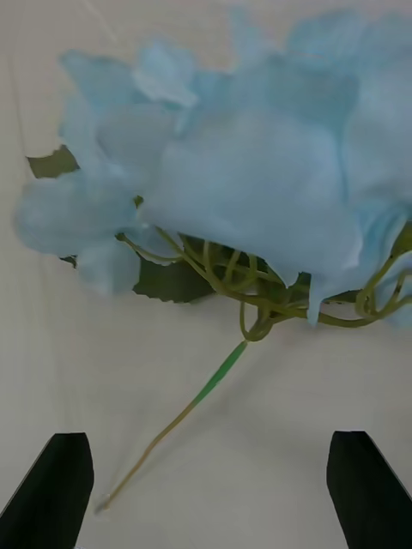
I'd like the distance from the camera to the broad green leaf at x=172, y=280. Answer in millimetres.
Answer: 166
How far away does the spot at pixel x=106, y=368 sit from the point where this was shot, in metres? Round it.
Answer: 0.20
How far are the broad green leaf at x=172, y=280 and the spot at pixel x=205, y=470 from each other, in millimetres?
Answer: 116
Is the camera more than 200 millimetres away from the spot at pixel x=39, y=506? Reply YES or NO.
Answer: NO
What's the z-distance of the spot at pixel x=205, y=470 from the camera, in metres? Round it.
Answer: 0.20
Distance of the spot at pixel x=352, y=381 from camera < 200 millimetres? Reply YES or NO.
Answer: YES
